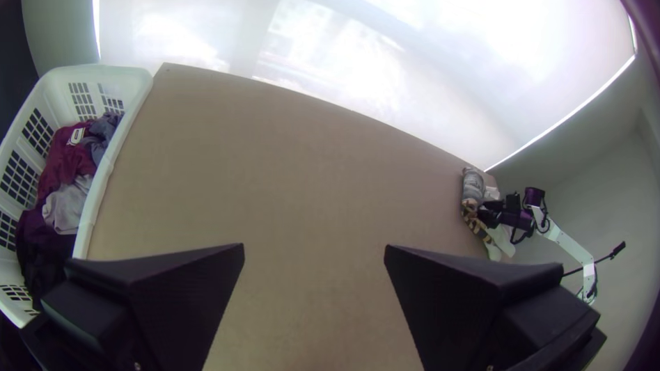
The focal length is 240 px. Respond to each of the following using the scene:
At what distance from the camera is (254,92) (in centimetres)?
46.2

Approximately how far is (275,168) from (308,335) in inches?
11.12

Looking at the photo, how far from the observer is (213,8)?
1.497 ft

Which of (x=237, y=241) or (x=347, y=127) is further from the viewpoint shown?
(x=347, y=127)

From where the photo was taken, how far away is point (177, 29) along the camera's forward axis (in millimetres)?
487

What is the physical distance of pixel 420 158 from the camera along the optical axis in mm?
630

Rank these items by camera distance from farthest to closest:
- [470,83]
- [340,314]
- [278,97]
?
[470,83]
[278,97]
[340,314]

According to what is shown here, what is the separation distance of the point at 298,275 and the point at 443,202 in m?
0.442

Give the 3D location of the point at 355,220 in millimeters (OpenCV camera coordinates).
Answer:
(47, 65, 440)

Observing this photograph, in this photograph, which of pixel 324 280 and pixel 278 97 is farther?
pixel 278 97

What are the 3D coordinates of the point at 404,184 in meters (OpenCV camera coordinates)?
(0.177, -0.004, 0.549)

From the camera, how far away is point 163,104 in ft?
1.158

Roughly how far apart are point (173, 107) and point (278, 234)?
0.305 m

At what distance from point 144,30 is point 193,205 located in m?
0.638

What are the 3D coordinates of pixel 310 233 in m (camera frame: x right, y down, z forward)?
(-0.031, 0.079, 0.388)

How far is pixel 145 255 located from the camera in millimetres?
251

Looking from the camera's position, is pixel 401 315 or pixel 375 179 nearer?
pixel 401 315

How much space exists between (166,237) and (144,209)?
0.186ft

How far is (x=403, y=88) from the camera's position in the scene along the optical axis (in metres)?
0.755

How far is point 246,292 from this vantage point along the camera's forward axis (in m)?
0.301

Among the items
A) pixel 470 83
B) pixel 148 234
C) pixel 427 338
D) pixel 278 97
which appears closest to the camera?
pixel 427 338

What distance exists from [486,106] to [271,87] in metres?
0.822

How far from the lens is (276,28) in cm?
55.6
